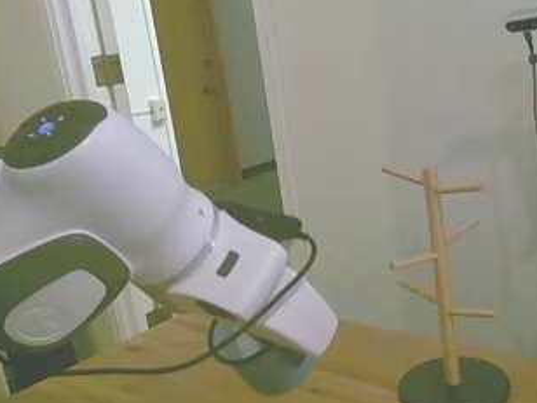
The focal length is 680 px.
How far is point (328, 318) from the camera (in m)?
0.537
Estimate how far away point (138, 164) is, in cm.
45.1
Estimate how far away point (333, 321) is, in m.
0.542
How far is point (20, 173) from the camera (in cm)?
42.3
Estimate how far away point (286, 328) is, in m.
0.510
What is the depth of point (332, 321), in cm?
54.1
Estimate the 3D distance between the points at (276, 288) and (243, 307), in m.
0.034
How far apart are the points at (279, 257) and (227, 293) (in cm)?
4.7
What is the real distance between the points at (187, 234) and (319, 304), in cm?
11.6
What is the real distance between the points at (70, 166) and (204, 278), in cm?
13.1
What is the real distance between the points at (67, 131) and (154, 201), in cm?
7.2
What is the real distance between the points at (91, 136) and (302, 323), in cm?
20.6
